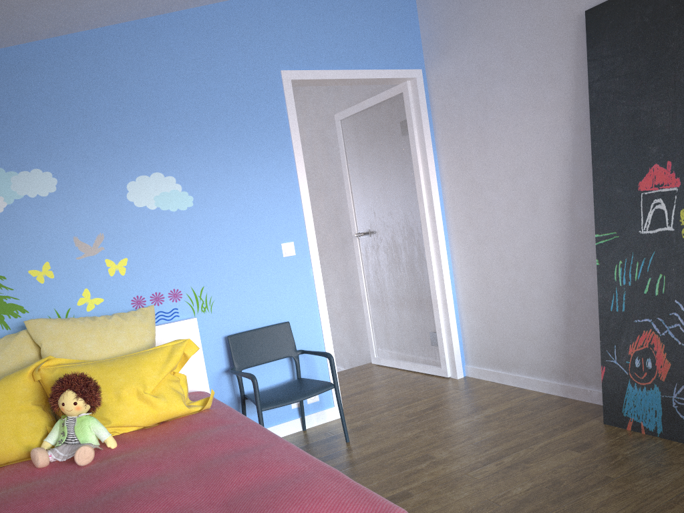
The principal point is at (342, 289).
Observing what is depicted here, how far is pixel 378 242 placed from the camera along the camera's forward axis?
15.1ft

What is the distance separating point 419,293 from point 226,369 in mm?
1603

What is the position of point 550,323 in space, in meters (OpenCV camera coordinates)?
(1.21, 0.20, 3.43)

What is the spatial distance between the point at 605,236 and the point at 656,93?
67 cm

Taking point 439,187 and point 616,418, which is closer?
point 616,418

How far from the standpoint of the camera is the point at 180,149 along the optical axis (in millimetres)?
3205

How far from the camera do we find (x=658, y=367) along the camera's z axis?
2.67m

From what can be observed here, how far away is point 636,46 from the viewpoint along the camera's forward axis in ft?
8.65

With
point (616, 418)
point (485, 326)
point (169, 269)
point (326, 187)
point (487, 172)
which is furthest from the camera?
point (326, 187)

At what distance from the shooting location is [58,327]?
8.76 feet

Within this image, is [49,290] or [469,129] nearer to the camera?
[49,290]

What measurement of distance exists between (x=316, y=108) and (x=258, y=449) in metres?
4.01

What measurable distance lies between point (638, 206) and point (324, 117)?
126 inches

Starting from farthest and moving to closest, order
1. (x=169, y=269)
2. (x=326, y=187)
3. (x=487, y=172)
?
1. (x=326, y=187)
2. (x=487, y=172)
3. (x=169, y=269)

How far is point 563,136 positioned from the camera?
3126 millimetres

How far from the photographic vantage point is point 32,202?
2.87 meters

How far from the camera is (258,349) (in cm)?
336

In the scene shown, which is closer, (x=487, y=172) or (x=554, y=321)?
(x=554, y=321)

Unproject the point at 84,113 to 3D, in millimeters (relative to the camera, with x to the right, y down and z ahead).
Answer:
(-1294, -883, 2971)

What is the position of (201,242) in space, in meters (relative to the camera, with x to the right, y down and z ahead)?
(-0.78, -0.26, 3.27)

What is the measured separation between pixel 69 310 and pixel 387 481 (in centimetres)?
177

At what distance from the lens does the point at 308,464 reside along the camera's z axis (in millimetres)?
1877

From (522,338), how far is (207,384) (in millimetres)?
1910
